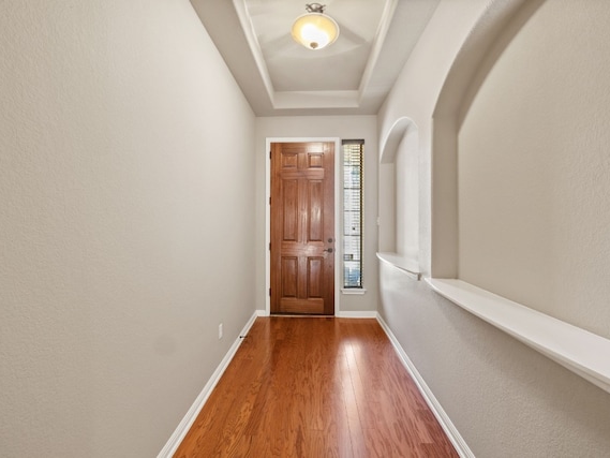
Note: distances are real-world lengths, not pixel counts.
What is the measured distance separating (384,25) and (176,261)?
2.22 metres

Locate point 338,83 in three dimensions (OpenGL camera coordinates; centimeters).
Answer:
(38, 166, -343)

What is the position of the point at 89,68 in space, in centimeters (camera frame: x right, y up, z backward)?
(-74, 55, -103)

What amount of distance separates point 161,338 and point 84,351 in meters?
0.55

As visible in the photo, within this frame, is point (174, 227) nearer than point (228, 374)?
Yes

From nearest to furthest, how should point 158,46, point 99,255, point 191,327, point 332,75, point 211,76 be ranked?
point 99,255 → point 158,46 → point 191,327 → point 211,76 → point 332,75

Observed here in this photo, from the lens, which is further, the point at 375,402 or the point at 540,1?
the point at 375,402

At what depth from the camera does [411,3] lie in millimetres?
1894

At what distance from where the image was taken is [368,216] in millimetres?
3888

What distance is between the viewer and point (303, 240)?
4020 mm

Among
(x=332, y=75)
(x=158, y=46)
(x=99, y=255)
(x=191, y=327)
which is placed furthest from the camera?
(x=332, y=75)

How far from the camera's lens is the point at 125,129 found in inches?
48.6

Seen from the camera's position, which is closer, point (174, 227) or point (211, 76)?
point (174, 227)

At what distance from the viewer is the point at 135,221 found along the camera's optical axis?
131cm

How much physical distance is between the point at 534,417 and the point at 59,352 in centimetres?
164

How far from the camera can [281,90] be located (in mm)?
3603

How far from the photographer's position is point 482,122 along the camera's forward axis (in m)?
1.68

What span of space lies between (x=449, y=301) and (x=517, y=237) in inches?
23.0

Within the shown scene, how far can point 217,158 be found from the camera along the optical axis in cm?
243

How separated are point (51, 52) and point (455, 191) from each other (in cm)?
207

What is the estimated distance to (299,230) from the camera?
402cm

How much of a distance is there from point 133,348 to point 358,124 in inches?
139

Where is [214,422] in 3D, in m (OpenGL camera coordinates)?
(-0.56, -1.21, -1.89)
